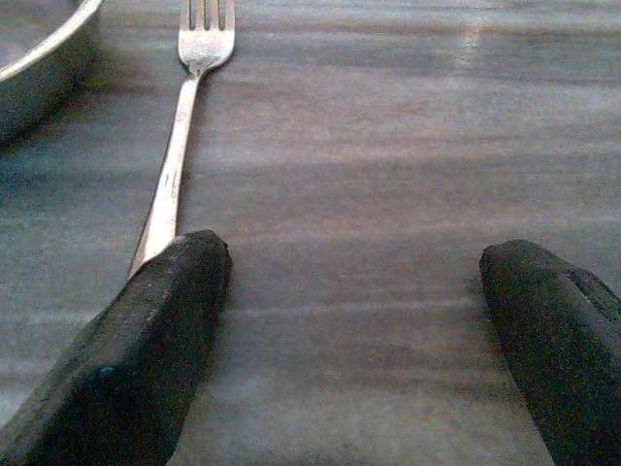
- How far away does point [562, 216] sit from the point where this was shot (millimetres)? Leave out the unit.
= 119
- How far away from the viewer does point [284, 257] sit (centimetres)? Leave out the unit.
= 10.6
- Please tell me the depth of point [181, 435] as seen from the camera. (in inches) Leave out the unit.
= 3.1
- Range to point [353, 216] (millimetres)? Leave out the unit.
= 114
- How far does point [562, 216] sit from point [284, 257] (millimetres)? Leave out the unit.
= 85
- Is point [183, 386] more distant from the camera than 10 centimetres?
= no
